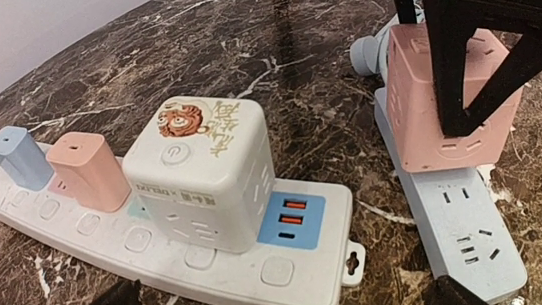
Which lateral direction should the end effector move to get clear of the white cube adapter?
=> Right
So if the white power strip at column 299, row 280 were to go to where the blue plug at column 19, row 155 is, what's that move in the camera's left/right, up/down and forward/back?
=> Left by 0.194 m / up by 0.052 m / forward by 0.042 m
To end up at the blue plug at column 19, row 155, does the white cube adapter have to move farther from the camera or closer to it?
=> Farther
Which way in the image, up or down, should the robot move the white power strip at column 299, row 280 to put it at the white cube adapter?
=> Up
The blue strip at column 464, row 230 won't move. To reach it, does the blue plug at column 19, row 155 go up or down in the image?
=> Down
